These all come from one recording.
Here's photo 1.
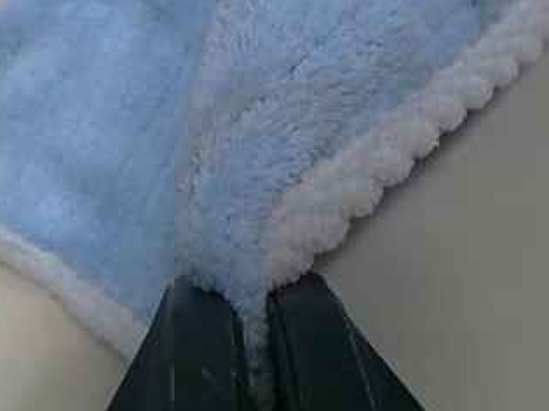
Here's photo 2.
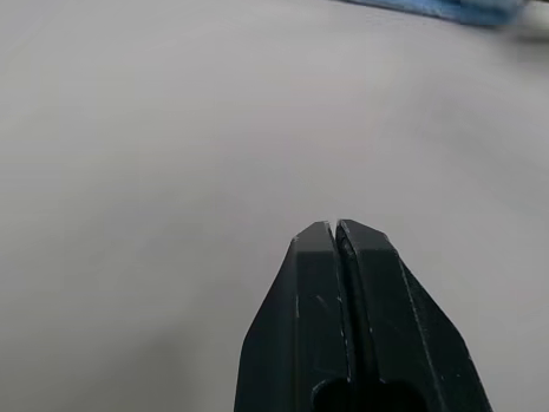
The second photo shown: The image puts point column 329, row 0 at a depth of 34.4 cm.
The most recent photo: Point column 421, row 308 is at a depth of 6.7 cm.
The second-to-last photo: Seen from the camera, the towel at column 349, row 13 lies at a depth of 10.8 cm.
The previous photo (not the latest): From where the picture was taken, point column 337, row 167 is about 9.6 cm away.
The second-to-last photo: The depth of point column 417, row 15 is 11.1 cm.
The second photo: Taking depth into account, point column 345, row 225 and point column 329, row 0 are 30.2 cm apart.
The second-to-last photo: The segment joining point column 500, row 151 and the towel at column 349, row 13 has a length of 3.0 cm.
